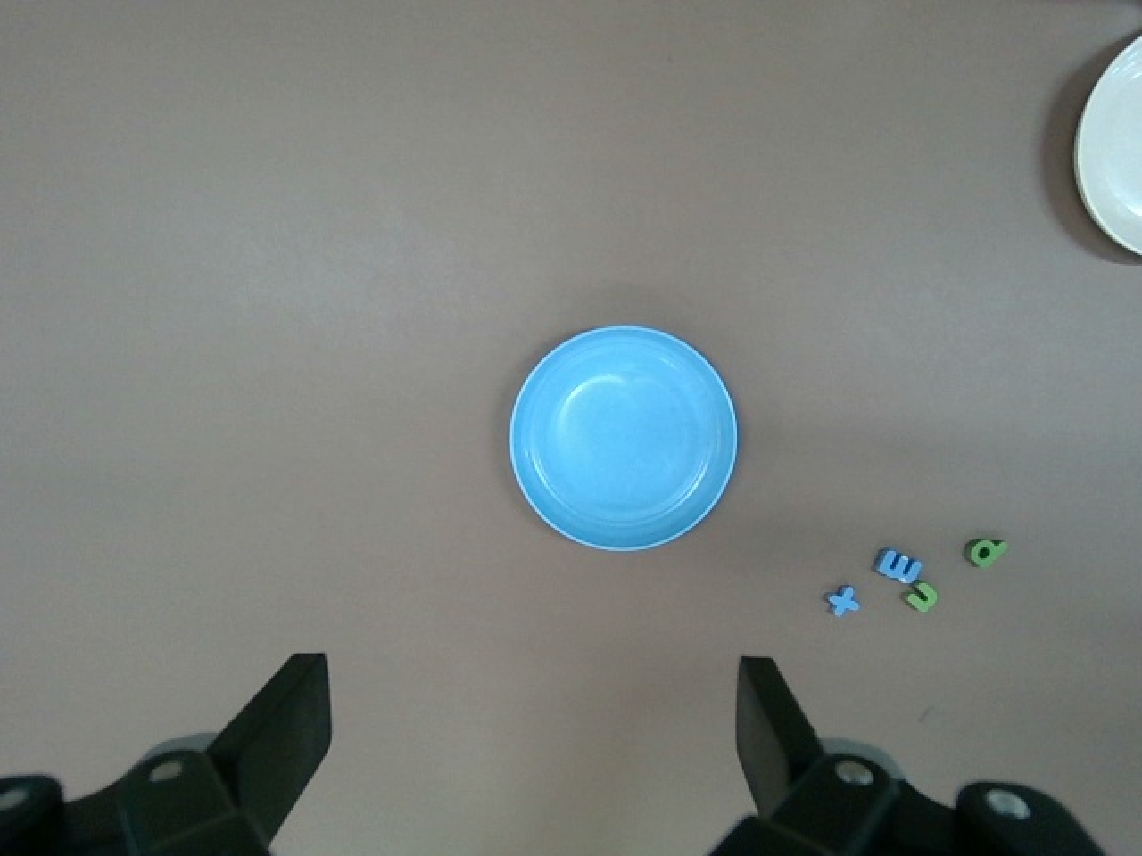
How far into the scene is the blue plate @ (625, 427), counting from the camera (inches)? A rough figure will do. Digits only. 25
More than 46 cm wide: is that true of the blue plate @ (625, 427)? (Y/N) N.
